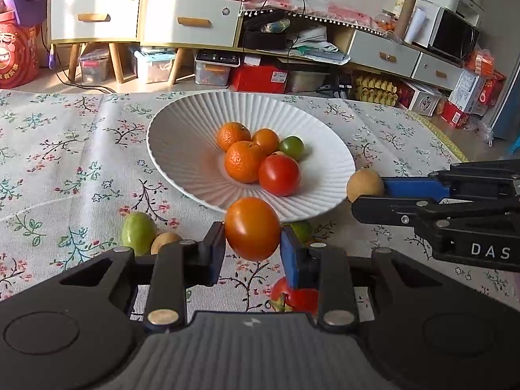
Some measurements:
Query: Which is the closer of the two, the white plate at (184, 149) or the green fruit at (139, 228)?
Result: the green fruit
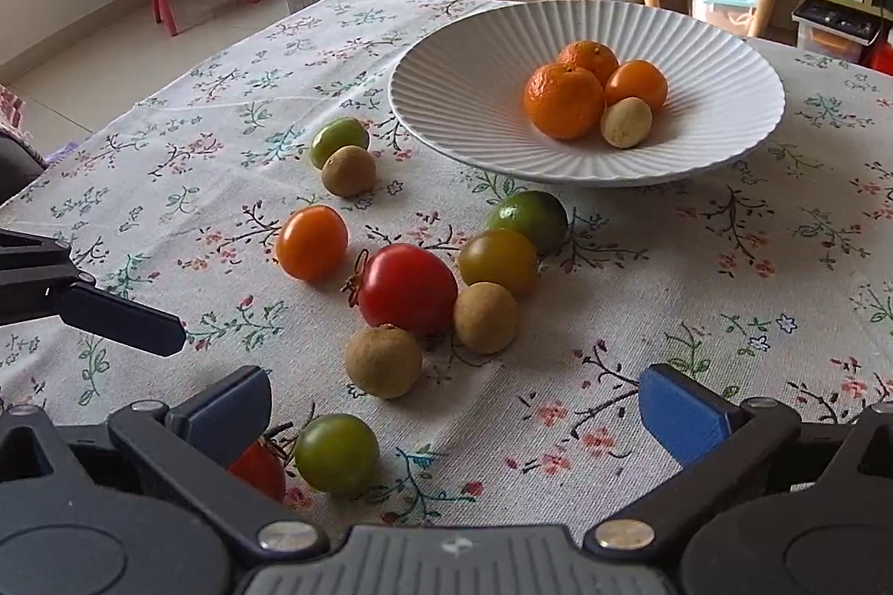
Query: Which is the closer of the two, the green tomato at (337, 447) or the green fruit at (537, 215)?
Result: the green tomato
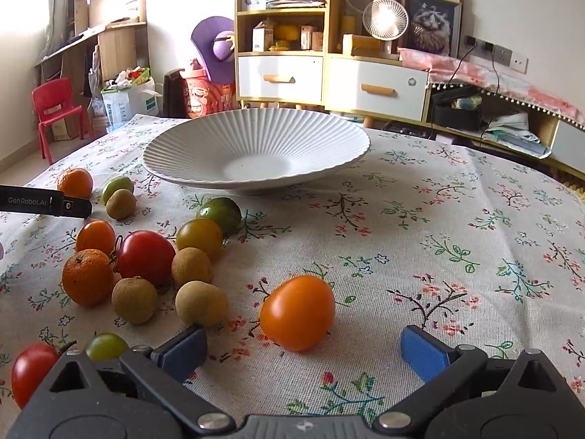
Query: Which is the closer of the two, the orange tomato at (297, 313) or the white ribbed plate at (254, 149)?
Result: the orange tomato
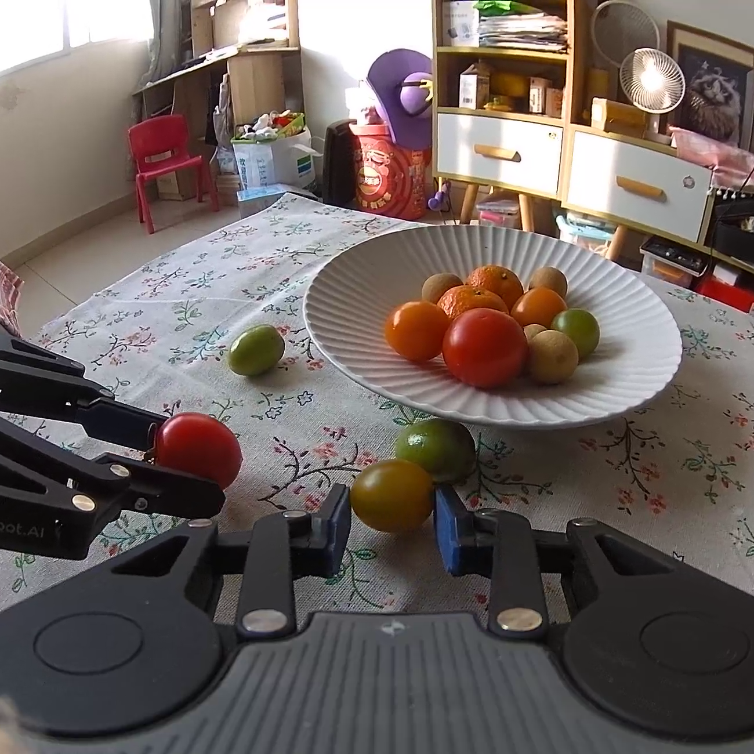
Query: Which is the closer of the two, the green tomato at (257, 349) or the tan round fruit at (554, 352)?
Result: the tan round fruit
